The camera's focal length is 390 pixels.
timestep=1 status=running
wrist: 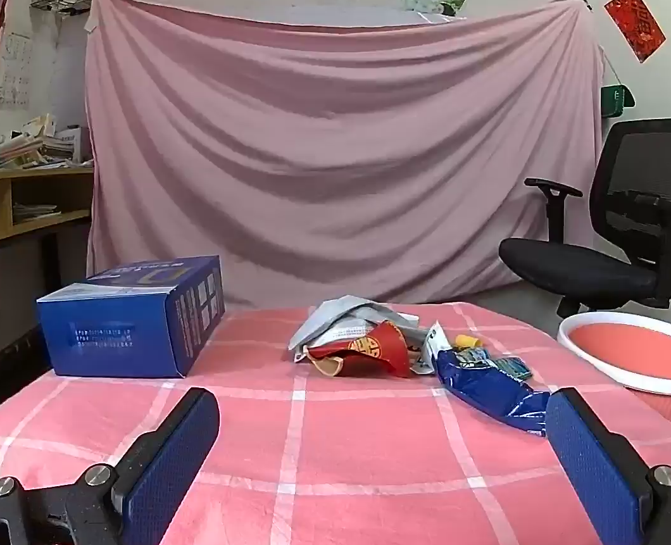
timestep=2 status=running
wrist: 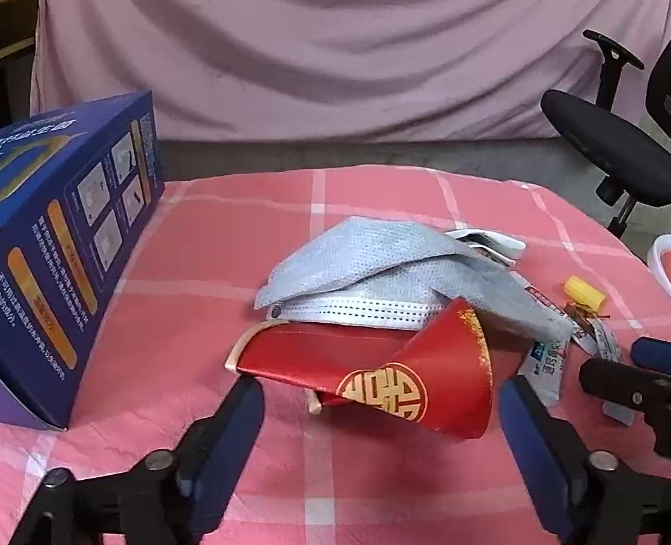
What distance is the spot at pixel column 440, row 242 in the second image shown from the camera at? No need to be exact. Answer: 146 millimetres
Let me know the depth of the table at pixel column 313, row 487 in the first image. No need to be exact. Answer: 192 millimetres
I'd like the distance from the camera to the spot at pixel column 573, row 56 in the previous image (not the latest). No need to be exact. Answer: 1110 millimetres
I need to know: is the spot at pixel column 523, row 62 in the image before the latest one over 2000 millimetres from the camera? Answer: no
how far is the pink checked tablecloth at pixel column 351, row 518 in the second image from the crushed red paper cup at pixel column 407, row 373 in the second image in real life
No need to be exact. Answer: 54 millimetres
